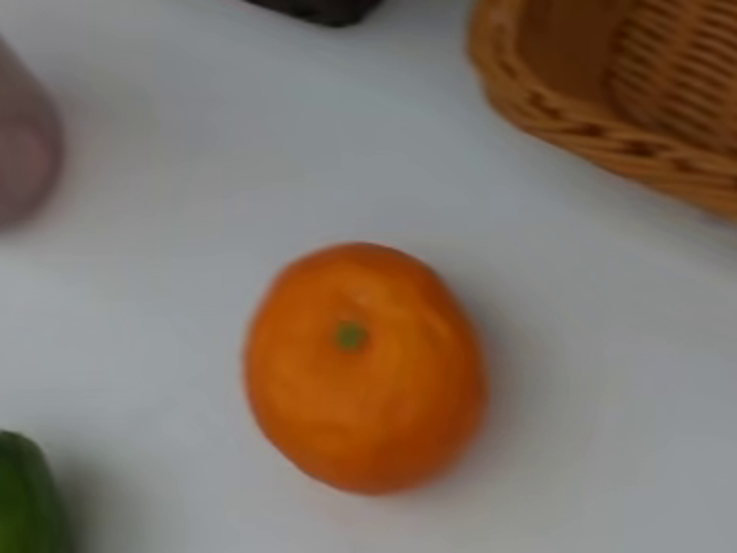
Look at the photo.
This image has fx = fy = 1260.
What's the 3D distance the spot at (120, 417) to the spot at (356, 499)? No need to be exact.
It's about 9 cm.

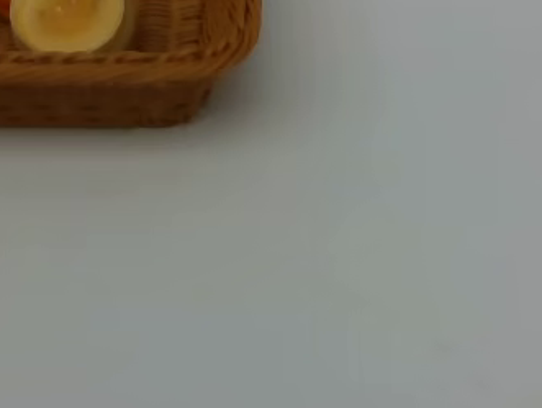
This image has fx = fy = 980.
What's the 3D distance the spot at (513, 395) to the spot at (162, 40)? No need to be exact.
It's about 28 cm.

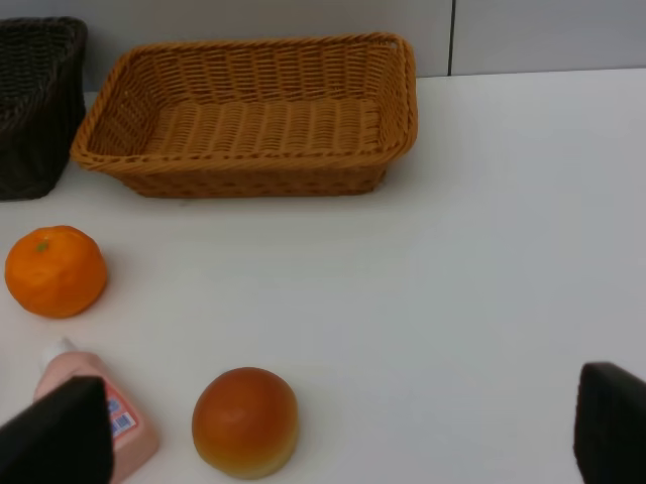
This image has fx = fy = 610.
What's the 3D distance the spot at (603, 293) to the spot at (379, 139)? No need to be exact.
It's about 25 cm.

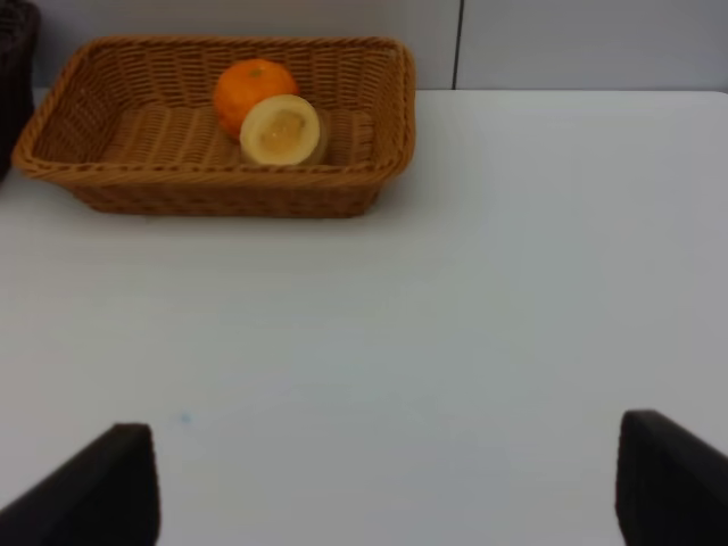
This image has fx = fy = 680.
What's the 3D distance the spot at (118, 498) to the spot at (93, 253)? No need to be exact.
It's about 44 cm.

